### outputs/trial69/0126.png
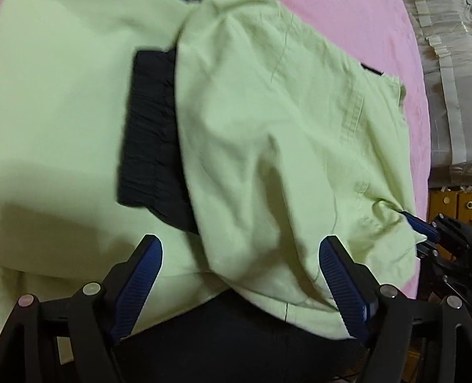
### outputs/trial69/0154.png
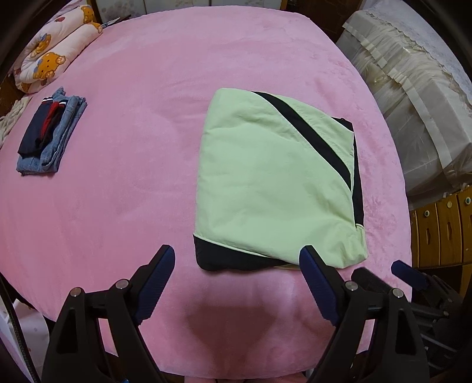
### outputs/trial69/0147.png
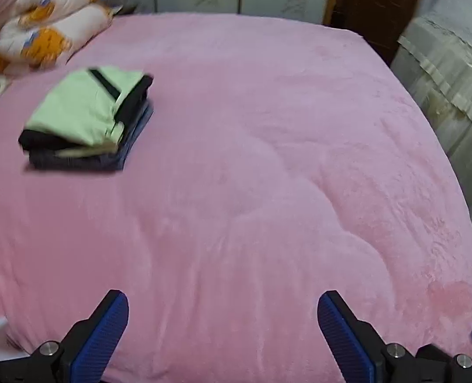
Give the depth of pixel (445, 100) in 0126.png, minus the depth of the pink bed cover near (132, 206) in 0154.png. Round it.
0.60 meters
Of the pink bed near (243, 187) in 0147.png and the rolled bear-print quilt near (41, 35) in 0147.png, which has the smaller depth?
the pink bed
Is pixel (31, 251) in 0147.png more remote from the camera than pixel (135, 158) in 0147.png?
no
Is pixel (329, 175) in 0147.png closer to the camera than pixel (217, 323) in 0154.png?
no
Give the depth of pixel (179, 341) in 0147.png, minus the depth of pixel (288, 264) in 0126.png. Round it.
0.20 meters
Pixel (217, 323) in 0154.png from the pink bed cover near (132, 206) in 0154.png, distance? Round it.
approximately 0.22 meters
